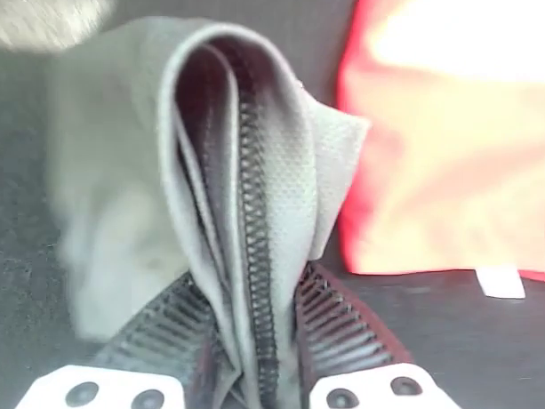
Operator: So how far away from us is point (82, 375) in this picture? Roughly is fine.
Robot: The estimated depth of point (82, 375) from the camera is 9 centimetres.
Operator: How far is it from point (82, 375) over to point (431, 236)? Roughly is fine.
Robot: Taking depth into account, point (82, 375) and point (431, 236) are 16 centimetres apart.
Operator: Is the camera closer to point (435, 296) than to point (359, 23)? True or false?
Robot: False.
